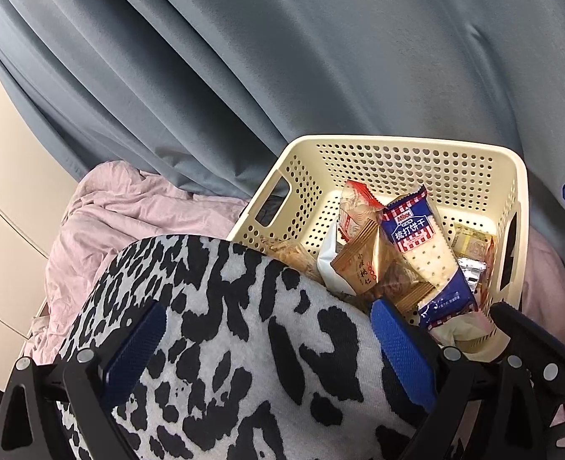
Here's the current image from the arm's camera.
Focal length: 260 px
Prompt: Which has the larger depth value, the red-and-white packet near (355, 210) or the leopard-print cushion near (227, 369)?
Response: Probably the red-and-white packet.

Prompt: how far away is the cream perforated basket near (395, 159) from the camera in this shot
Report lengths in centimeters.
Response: The depth is 26.7 centimetres.

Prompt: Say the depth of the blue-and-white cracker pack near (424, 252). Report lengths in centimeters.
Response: Its depth is about 18.9 centimetres.

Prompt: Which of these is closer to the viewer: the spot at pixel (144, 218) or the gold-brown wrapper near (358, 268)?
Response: The gold-brown wrapper near (358, 268).

